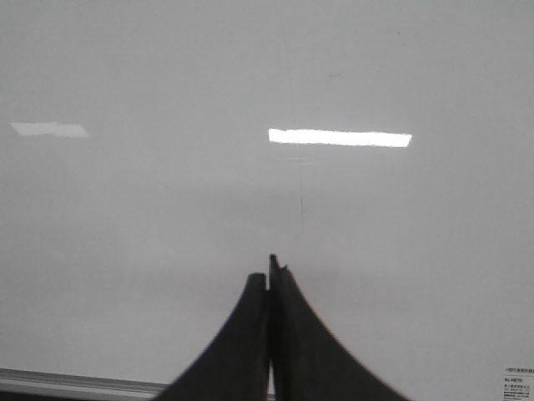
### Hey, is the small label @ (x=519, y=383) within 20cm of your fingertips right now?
No.

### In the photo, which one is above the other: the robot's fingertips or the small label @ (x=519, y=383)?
The robot's fingertips.

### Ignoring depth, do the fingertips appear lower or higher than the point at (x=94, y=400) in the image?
Higher.

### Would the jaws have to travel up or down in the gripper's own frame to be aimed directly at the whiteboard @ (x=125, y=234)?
down

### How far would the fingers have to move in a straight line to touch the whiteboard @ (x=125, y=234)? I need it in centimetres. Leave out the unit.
23.9

